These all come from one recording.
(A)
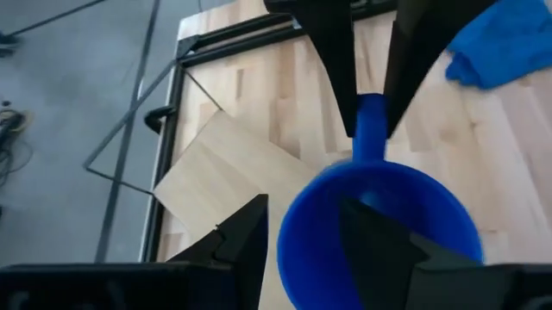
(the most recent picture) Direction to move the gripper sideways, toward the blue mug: right.
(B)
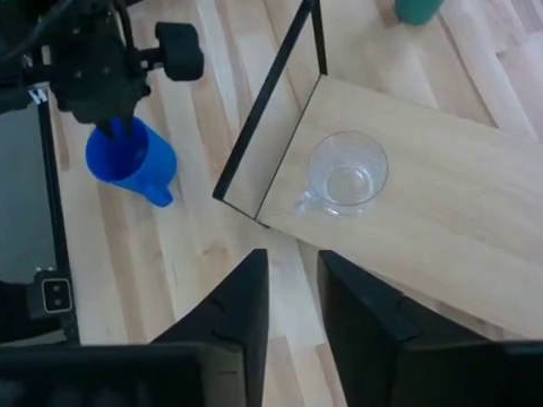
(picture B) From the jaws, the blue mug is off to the left as seen in the photo.
